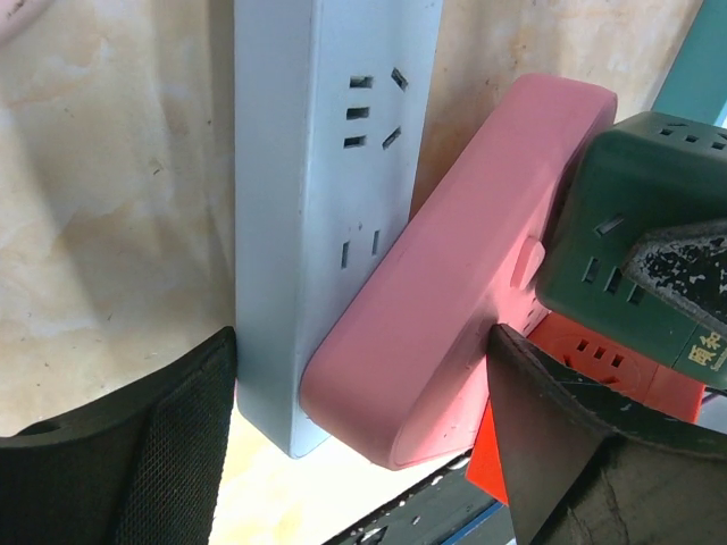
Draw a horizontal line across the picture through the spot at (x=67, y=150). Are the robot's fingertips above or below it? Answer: Below.
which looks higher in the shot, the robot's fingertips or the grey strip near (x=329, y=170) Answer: The grey strip near (x=329, y=170).
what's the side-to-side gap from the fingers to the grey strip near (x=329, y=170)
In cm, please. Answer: Left 0.8 centimetres.
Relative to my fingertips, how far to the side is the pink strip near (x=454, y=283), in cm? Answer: Right 2.3 centimetres.
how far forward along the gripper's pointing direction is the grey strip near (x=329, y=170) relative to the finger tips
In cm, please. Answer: 0.6 centimetres.
